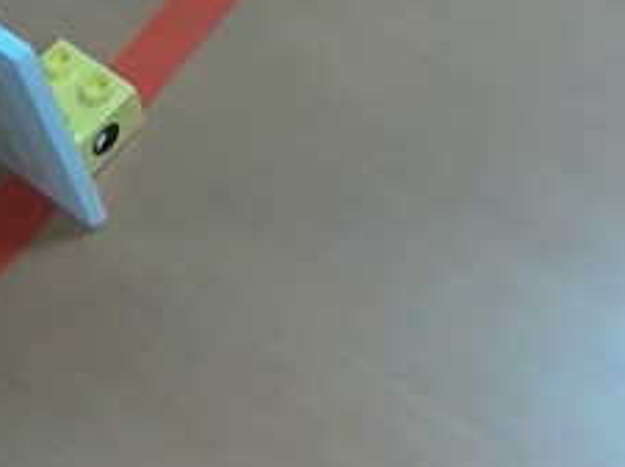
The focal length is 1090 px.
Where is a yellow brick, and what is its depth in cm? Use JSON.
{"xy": [103, 109], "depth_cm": 32.5}
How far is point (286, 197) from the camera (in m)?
0.330
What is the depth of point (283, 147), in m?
0.339
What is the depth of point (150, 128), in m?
0.343
